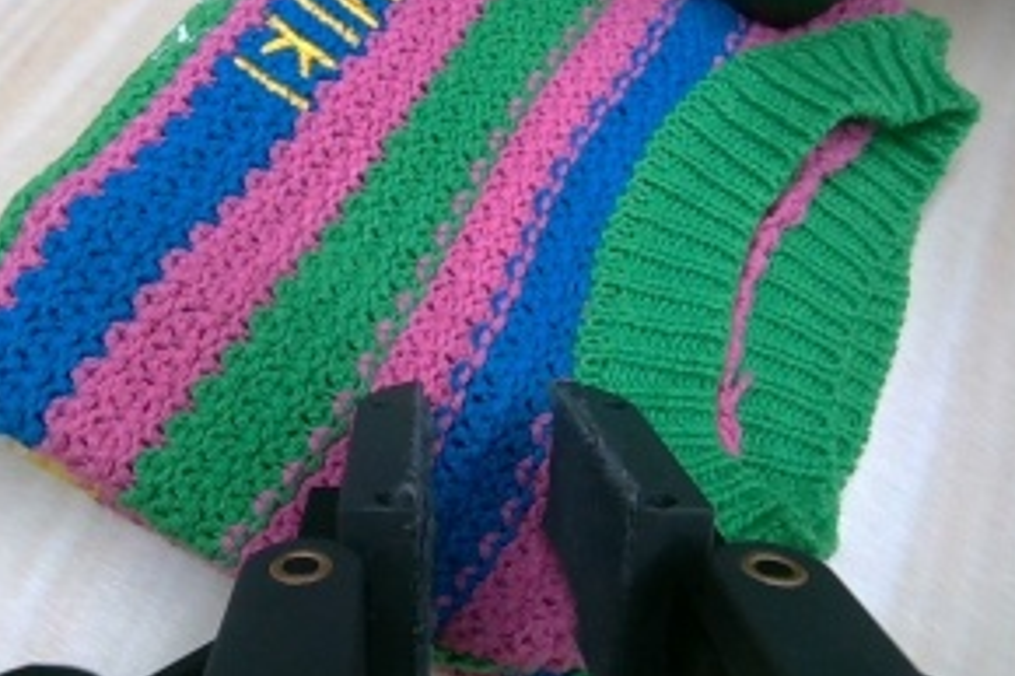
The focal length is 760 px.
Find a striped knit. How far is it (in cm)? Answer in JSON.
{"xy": [481, 187], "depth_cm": 11.1}
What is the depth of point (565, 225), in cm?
11.1
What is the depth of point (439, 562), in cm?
9.5
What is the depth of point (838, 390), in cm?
10.8
